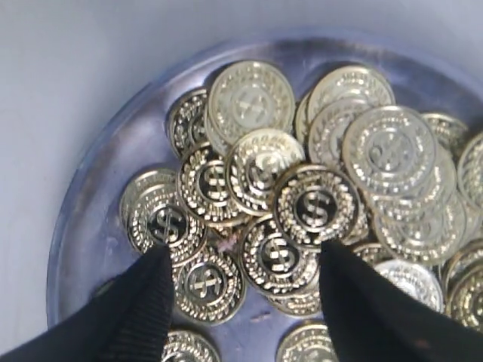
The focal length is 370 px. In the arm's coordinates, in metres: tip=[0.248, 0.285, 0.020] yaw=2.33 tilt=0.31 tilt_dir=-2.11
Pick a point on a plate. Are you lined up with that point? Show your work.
Plate: at (91, 250)
Where the gripper would land: (249, 243)
Gap right in the picture ~ -0.066 m
Gap up in the picture ~ -0.005 m
Picture right, in the arm's axes = (cos(yaw), sin(yaw)) = (cos(2.33), sin(2.33)) = (-0.688, 0.725)
Picture up, in the arm's axes = (-sin(yaw), cos(yaw)) = (-0.725, -0.688)
Move = gap right * picture right + gap up * picture up = -0.066 * (-0.688, 0.725) + (-0.005) * (-0.725, -0.688) = (0.049, -0.044) m
Goal = tip + move = (0.248, 0.285) + (0.049, -0.044) = (0.297, 0.241) m
Distance to move = sqrt(0.049**2 + (-0.044)**2) = 0.066 m
Lined up (within 0.02 m)? 0.066 >= 0.02, so no
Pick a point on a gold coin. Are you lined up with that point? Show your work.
Gold coin: at (267, 151)
Where the gripper would land: (249, 243)
Gap right in the picture ~ 0.007 m
Gap up in the picture ~ 0.039 m
Picture right, in the arm's axes = (cos(yaw), sin(yaw)) = (cos(2.33), sin(2.33)) = (-0.688, 0.725)
Picture up, in the arm's axes = (-sin(yaw), cos(yaw)) = (-0.725, -0.688)
Move = gap right * picture right + gap up * picture up = 0.007 * (-0.688, 0.725) + 0.039 * (-0.725, -0.688) = (-0.033, -0.022) m
Goal = tip + move = (0.248, 0.285) + (-0.033, -0.022) = (0.215, 0.263) m
Distance to move = sqrt((-0.033)**2 + (-0.022)**2) = 0.040 m
Lined up (within 0.02 m)? 0.040 >= 0.02, so no
